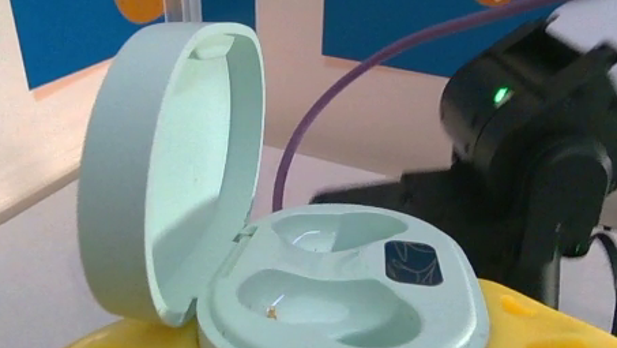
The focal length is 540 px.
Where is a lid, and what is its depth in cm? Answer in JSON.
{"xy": [170, 150], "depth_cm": 8.2}
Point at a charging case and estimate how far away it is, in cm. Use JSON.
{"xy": [341, 314], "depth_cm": 7.2}
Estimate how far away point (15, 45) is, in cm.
59.8
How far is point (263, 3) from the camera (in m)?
0.795
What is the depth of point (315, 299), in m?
0.075
